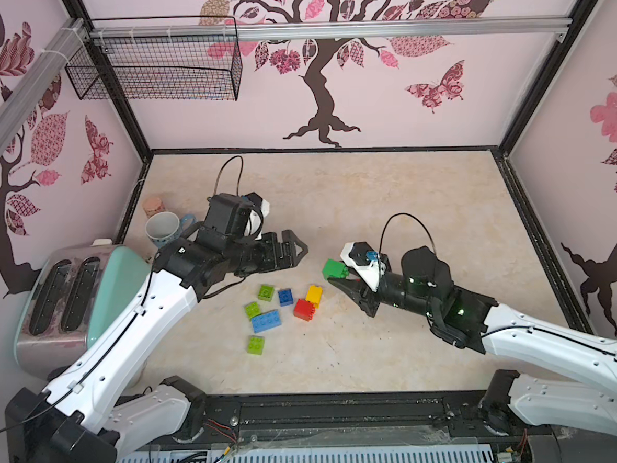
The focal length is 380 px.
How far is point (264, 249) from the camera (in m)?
0.67
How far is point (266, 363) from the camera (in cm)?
82.8
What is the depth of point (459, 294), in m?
0.62
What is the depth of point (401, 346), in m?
0.85
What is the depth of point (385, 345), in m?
0.86
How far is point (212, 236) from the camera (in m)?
0.57
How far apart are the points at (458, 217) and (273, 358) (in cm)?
62.5
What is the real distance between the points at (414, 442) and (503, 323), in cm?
35.8
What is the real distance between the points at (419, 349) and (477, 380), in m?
0.13
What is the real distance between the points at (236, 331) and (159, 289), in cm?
42.4
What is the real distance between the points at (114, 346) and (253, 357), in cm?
45.6
